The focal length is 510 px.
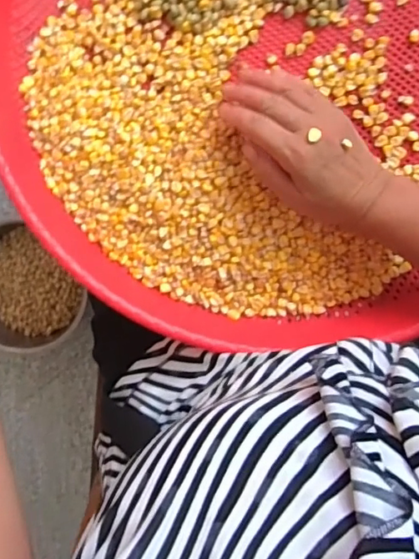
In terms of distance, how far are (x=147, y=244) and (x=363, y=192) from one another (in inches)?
7.06

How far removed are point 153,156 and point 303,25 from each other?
0.166m

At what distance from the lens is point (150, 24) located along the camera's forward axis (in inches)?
15.50

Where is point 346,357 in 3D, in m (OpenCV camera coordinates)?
(0.089, 0.044, 0.341)

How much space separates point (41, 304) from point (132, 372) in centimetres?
45.6

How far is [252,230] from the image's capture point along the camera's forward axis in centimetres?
41.7

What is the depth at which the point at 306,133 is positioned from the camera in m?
0.345

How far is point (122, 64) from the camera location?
0.404m

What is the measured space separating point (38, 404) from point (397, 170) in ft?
2.528

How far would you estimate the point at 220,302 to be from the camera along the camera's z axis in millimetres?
435

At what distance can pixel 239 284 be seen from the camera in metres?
0.433

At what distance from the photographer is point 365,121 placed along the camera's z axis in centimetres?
40.2

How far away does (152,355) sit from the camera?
1.499ft

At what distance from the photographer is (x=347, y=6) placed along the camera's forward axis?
1.241ft

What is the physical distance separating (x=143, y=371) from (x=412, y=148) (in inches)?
11.56

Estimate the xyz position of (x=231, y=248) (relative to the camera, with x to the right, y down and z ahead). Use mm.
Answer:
(19, -32, 421)

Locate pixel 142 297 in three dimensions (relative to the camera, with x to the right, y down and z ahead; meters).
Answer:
(-0.054, 0.008, 0.427)
